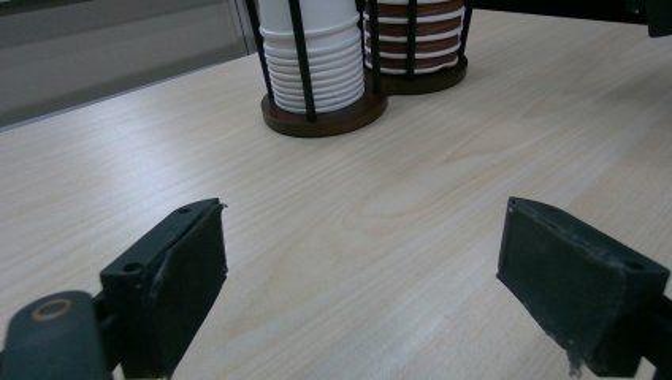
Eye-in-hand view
Query: Let me know the depth of the white cups at <317, 64>. Measure in inches. No need to be exact.
Result: 9 inches
Query: does the spot at pixel <222, 102> sit further than 6.9 inches away from the lens
Result: Yep
Query: How far off is the spot at pixel <73, 255> from whoever took this picture, in inches? No need to be exact.
Result: 7 inches
Query: Depth estimate for the spot at pixel <11, 211>, please. Measure in inches. No need to be exact.
Result: 9 inches
Query: Is the spot at pixel <140, 100> more in the foreground than the spot at pixel <34, 228>?
Result: Nope
Query: Estimate the distance from the camera to the spot at pixel <43, 70>. Measure in inches. No need to be exact.
Result: 45 inches
